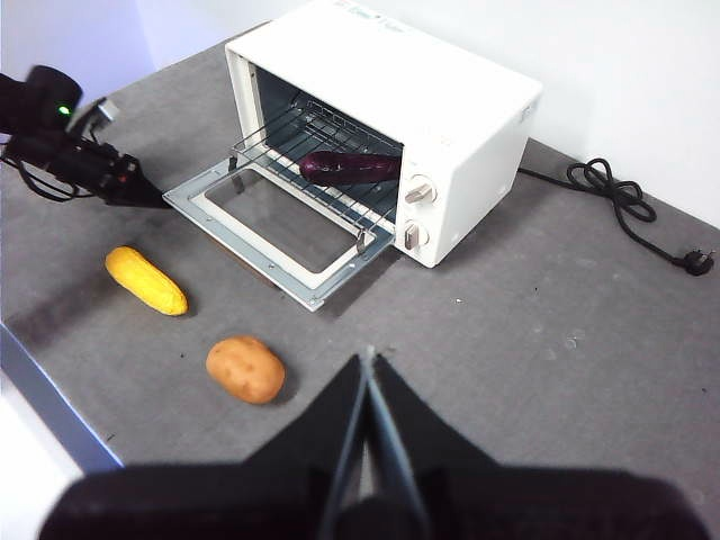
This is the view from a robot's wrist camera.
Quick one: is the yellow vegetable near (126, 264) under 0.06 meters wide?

yes

